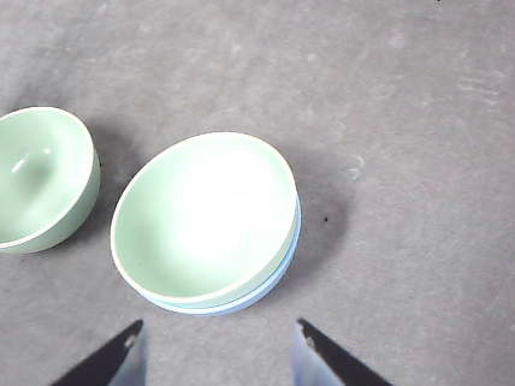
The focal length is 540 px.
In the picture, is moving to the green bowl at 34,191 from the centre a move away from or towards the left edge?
towards

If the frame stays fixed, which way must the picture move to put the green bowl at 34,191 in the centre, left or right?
right

